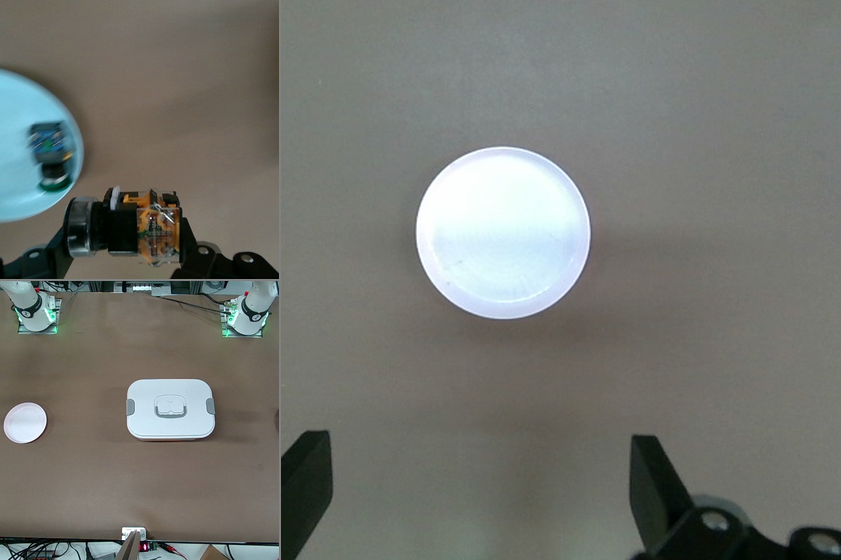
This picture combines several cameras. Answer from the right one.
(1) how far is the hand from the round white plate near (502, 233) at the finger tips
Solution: Around 0.400 meters
